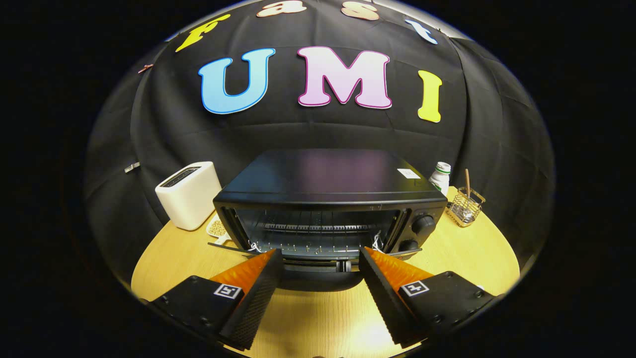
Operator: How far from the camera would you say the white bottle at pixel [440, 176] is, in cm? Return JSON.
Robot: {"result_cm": 31.3}
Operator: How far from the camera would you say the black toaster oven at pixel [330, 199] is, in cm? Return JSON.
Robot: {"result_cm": 18.8}
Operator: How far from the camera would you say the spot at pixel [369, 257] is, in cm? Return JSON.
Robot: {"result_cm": 12.0}
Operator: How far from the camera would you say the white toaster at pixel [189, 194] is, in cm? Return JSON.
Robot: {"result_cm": 33.4}
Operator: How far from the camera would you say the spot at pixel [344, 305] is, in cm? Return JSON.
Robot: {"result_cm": 20.8}
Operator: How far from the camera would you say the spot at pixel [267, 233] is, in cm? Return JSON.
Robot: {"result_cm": 33.7}
